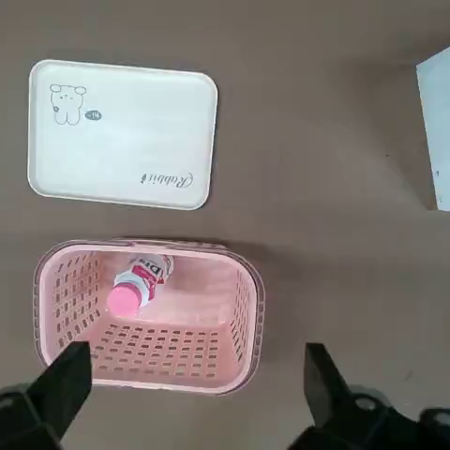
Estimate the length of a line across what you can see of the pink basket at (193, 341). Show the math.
Real size ~ 29.8 cm
Edges: (34, 304), (262, 323)
Size in the image = sqrt((262 - 34)**2 + (323 - 304)**2) = 229 px
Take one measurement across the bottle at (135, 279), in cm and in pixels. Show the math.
Real size ~ 5.1 cm
Edges: (125, 271), (154, 296)
Size in the image = sqrt((154 - 125)**2 + (296 - 271)**2) = 38 px
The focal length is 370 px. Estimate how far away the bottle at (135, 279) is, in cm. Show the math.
Distance = focal length * real size / size in the image = 370 * 5.1 / 38 = 49.7 cm
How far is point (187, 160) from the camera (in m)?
0.61
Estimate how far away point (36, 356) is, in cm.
66.9
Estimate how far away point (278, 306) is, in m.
0.64
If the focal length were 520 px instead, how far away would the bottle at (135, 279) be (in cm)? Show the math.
Distance = focal length * real size / size in the image = 520 * 5.1 / 38 = 69.8 cm
